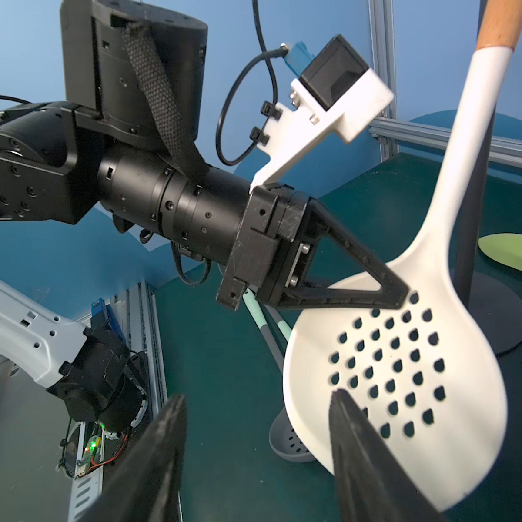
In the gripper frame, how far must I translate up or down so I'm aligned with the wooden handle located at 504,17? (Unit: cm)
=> Up by 12 cm.
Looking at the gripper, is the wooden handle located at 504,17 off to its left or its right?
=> Right.
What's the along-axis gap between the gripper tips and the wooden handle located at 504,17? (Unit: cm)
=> 12 cm.
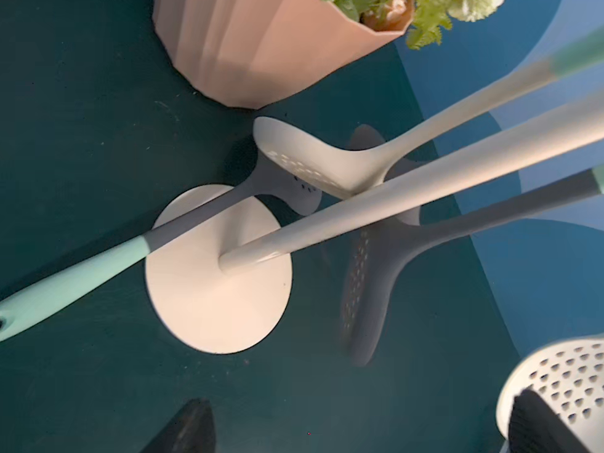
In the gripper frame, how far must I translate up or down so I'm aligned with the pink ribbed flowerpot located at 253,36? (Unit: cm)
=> Up by 3 cm.
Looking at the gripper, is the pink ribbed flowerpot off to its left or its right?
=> Left.
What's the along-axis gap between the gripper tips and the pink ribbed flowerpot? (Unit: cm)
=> 27 cm.
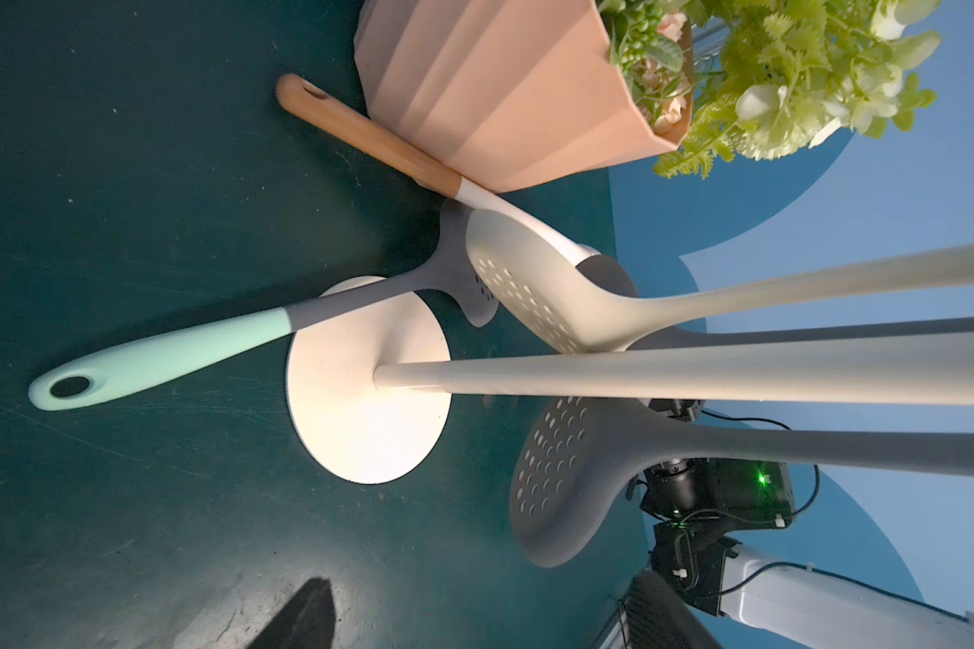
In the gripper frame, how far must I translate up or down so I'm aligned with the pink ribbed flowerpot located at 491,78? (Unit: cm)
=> Up by 11 cm.
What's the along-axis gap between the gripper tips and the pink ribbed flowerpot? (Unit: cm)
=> 20 cm.
